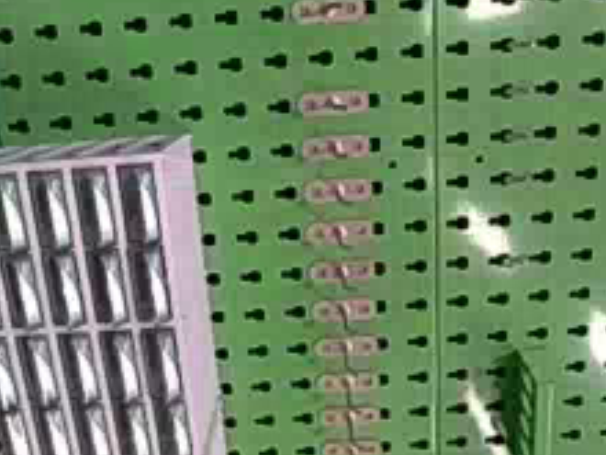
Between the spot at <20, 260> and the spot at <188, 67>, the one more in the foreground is the spot at <20, 260>.
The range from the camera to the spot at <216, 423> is 714 millimetres.
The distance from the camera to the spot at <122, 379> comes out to 584 millimetres.
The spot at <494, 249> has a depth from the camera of 712 millimetres.
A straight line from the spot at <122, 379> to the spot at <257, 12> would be 405 millimetres long.
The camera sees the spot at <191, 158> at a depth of 675 millimetres.
